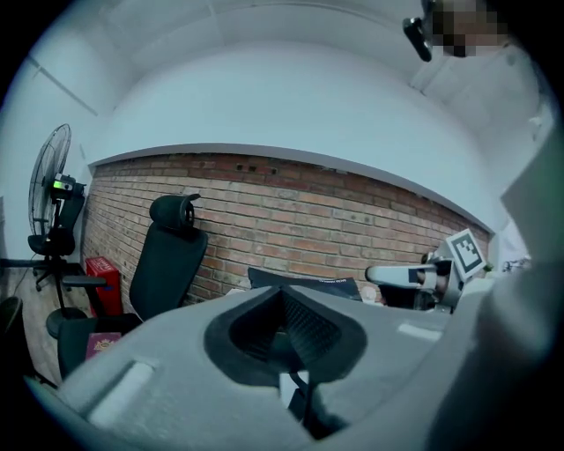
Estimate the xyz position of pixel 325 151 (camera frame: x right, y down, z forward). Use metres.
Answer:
(0.194, -0.328, 0.533)

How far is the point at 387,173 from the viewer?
1.742 ft

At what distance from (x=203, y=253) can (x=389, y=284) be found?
484 millimetres

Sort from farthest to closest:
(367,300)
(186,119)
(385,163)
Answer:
(186,119) → (385,163) → (367,300)

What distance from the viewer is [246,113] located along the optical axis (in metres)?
0.563

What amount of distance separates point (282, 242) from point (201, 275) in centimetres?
46.1

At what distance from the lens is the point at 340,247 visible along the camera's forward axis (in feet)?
2.046

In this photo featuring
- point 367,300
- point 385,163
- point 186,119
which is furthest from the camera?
point 186,119

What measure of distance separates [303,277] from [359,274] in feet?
0.983

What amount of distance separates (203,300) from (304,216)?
699 millimetres

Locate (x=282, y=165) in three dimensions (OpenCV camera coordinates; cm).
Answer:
(0.2, -31.7, 67.3)

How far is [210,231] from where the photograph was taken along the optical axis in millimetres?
634

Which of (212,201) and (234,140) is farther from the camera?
(212,201)

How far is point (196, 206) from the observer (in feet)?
2.133

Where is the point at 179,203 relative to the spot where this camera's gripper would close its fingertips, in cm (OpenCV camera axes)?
(-38.4, -12.9, 30.4)

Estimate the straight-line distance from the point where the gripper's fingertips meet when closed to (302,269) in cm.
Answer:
53.5

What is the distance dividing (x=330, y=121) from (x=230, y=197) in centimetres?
64.1

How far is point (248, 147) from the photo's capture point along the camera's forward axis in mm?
570

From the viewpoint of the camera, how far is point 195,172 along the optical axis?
67.4cm

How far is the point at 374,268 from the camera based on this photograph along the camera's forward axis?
0.580ft

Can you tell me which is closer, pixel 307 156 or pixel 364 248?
pixel 307 156

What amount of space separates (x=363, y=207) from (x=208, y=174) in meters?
0.875

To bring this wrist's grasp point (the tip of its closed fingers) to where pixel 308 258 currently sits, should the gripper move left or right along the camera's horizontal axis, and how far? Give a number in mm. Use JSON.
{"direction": "right", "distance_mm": 121}

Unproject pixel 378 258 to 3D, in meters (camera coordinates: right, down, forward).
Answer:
(0.521, 0.185, 0.616)

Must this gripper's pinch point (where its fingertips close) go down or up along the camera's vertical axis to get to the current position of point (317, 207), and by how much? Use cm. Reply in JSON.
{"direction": "up", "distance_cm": 13.9}

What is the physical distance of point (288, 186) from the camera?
25.99 inches

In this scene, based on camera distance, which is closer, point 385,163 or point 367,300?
point 367,300
